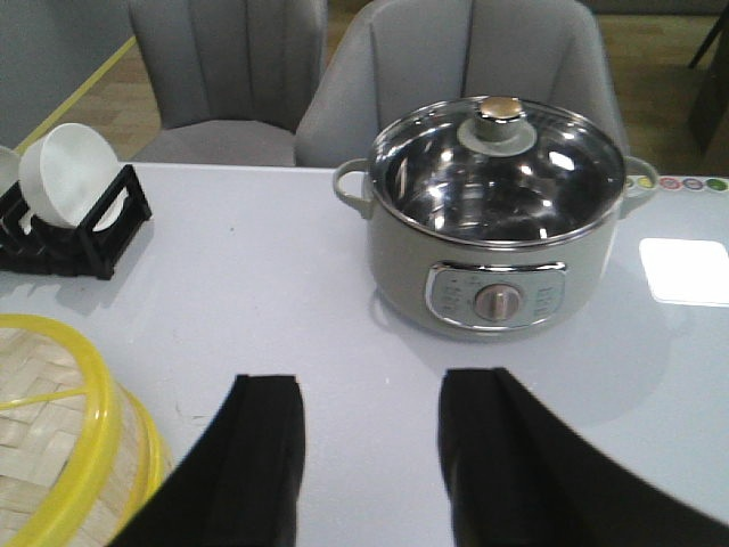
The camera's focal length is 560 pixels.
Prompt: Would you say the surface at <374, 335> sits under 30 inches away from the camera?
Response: Yep

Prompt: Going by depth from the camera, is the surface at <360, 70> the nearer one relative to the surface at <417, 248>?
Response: Nope

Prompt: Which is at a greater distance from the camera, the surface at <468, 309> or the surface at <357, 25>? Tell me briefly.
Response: The surface at <357, 25>, I'd say.

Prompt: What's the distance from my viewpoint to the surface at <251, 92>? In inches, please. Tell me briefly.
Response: 57.4 inches or so.

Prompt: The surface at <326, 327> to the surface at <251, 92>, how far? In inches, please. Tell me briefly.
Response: Close to 40.8 inches.

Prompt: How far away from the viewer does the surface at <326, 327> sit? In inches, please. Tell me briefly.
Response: Close to 23.1 inches.

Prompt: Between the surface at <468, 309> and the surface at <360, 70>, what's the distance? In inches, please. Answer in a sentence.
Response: They're about 19.5 inches apart.

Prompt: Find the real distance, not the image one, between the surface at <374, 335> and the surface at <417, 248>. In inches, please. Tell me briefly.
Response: approx 5.1 inches

